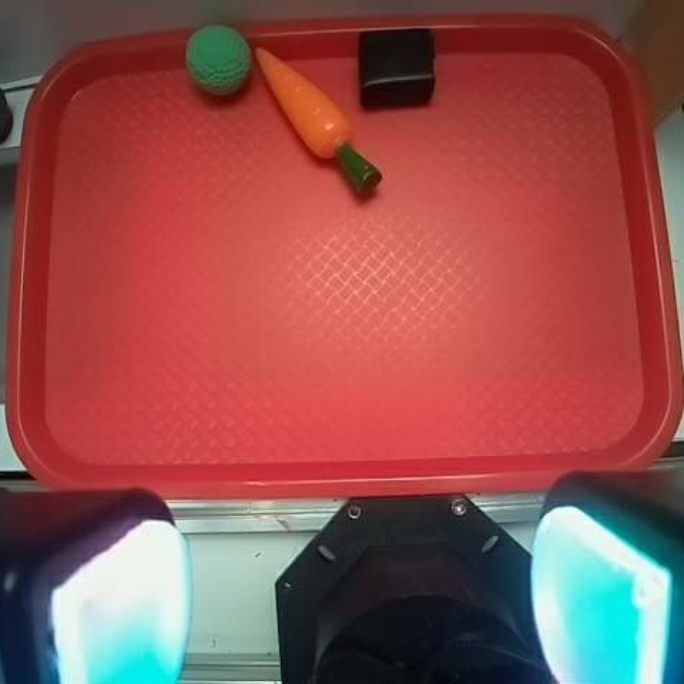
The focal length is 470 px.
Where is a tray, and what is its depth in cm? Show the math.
Pixel: (240, 328)
Endpoints: (13, 271), (665, 246)
Span in the image = √((665 − 13)² + (271 − 246)²) = 652 px
Real span ≈ 42.1 cm
Distance = focal length × real span ÷ span in the image = 470 × 42.1 ÷ 652 = 30.3 cm
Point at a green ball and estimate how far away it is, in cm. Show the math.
Pixel: (217, 49)
Endpoints: (185, 60), (251, 60)
Span in the image = 251 − 185 = 66 px
Real span ≈ 4.3 cm
Distance = focal length × real span ÷ span in the image = 470 × 4.3 ÷ 66 = 30.6 cm
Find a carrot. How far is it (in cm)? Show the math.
Pixel: (325, 128)
Endpoints: (297, 132), (332, 104)
Span in the image = √((332 − 297)² + (132 − 104)²) = 45 px
Real span ≈ 2.8 cm
Distance = focal length × real span ÷ span in the image = 470 × 2.8 ÷ 45 = 29.2 cm
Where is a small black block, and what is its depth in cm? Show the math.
Pixel: (394, 57)
Endpoints: (396, 30), (396, 104)
Span in the image = 104 − 30 = 74 px
Real span ≈ 4.9 cm
Distance = focal length × real span ÷ span in the image = 470 × 4.9 ÷ 74 = 31.1 cm
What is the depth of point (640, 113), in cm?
29.5
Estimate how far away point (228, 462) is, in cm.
29.4
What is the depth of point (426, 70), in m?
0.30
